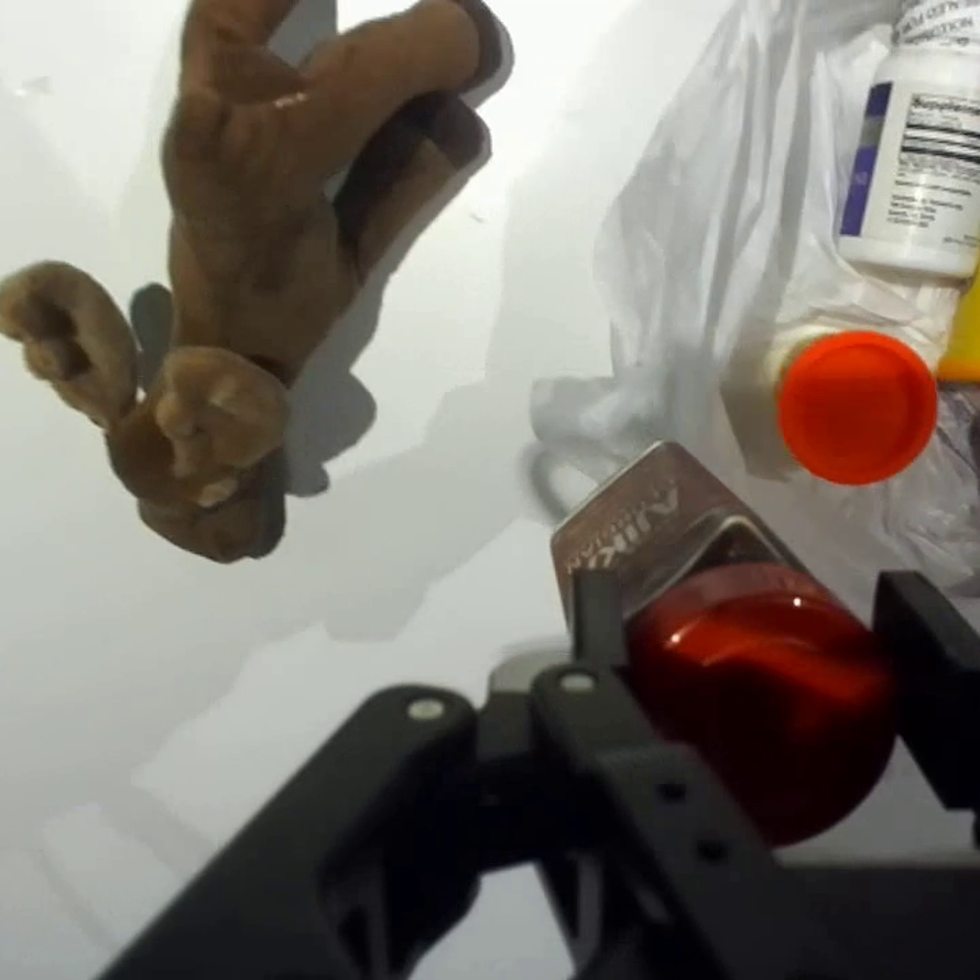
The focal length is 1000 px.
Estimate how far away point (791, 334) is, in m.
0.362
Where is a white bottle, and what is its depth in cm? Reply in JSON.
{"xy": [938, 113], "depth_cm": 30.8}
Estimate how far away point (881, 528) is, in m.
0.378
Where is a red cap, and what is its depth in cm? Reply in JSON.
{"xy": [762, 682], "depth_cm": 15.1}
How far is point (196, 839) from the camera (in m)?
0.456
